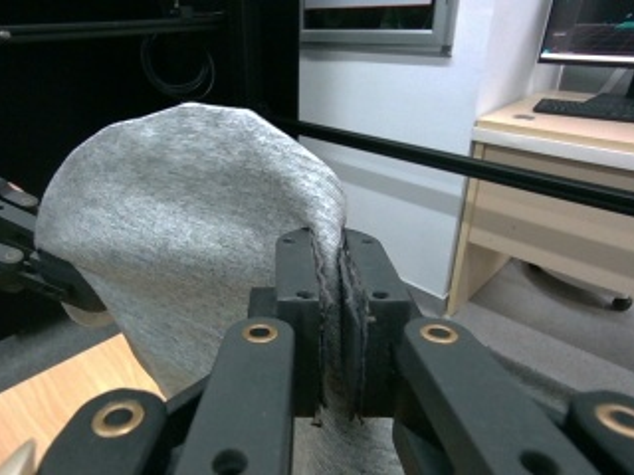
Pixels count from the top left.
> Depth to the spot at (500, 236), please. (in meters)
The picture puts the spot at (500, 236) at a depth of 1.41 m.
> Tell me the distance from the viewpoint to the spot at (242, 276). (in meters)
The picture puts the spot at (242, 276) at a depth of 0.13 m.
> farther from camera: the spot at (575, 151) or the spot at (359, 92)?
In this photo, of the spot at (575, 151) and the spot at (359, 92), the more distant one is the spot at (359, 92).
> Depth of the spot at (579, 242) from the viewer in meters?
Seen from the camera, the spot at (579, 242) lies at a depth of 1.25 m.
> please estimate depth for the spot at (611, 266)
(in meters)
The range from the camera to the spot at (611, 266) is 1.22 m.
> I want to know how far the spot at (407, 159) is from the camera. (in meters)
In camera coordinates, the spot at (407, 159) has a depth of 1.15 m.
